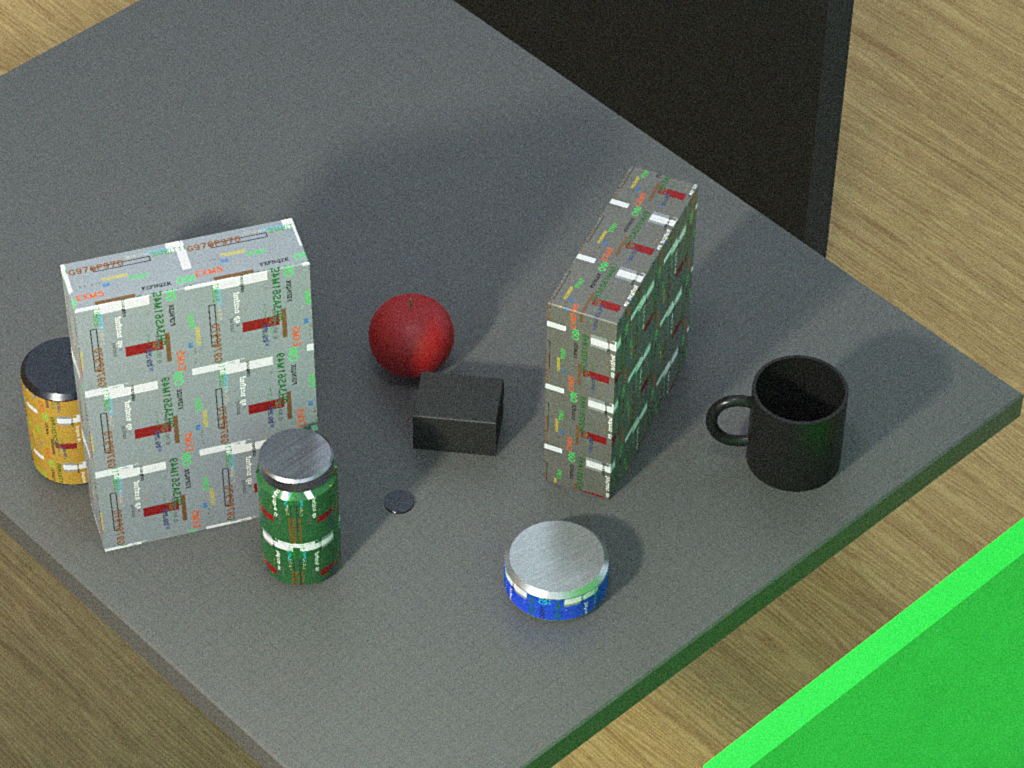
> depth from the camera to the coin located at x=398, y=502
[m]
The distance from the camera to the coin located at x=398, y=502 is 2.66 meters.
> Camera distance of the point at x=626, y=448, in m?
The distance from the camera to the point at x=626, y=448 is 2.67 meters.
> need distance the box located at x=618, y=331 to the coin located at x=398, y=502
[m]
The distance of the box located at x=618, y=331 from the coin located at x=398, y=502 is about 0.26 meters.
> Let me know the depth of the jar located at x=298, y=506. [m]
The camera depth at the jar located at x=298, y=506 is 2.53 meters.
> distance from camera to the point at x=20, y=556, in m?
The camera sees the point at x=20, y=556 at a depth of 3.58 meters.
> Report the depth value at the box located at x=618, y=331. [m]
The camera sees the box located at x=618, y=331 at a depth of 2.53 meters.
